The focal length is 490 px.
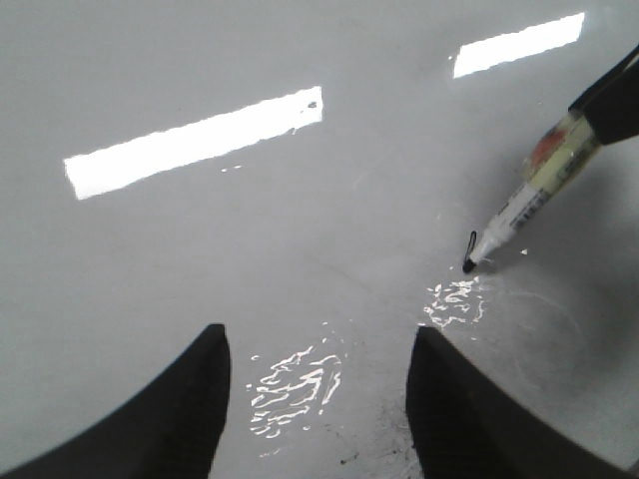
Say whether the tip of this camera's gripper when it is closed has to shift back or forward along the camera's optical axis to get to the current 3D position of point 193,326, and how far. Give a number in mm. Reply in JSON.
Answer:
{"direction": "forward", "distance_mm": 96}

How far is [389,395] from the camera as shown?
23.1cm

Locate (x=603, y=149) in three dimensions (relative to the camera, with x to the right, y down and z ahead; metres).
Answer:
(0.199, -0.049, 0.349)

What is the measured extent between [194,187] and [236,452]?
0.385 feet

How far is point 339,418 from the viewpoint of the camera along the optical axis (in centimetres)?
22.0

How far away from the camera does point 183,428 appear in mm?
80

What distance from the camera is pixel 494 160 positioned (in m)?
0.309

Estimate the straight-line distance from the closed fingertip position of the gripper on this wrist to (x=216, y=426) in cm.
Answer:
2.7

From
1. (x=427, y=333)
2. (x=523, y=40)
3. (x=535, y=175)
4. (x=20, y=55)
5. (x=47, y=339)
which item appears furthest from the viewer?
(x=523, y=40)

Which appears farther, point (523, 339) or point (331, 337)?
point (523, 339)

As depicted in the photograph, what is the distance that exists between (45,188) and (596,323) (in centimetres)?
29.8

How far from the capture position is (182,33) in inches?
10.21

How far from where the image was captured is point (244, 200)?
0.788 ft

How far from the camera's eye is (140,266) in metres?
0.213

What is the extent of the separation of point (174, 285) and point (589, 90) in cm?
21.7

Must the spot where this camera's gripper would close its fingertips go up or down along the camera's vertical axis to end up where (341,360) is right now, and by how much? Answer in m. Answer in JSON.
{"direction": "down", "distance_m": 0.033}

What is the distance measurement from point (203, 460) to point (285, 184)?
6.65 inches

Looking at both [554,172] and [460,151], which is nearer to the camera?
[554,172]

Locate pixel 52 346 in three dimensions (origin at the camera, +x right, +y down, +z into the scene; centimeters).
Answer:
(-10.3, 4.9, 19.2)

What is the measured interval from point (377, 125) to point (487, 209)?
0.269 feet

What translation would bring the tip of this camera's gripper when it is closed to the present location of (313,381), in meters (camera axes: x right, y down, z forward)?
(-0.003, 0.040, 0.105)

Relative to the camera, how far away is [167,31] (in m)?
0.256

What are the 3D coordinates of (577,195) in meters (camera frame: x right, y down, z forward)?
(0.168, -0.016, 0.323)

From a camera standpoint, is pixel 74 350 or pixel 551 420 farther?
pixel 551 420

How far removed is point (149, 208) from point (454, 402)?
0.573ft

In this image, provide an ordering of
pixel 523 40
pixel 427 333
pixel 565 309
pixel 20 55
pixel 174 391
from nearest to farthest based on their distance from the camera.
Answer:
pixel 174 391 → pixel 427 333 → pixel 20 55 → pixel 565 309 → pixel 523 40

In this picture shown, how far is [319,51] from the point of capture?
289 mm
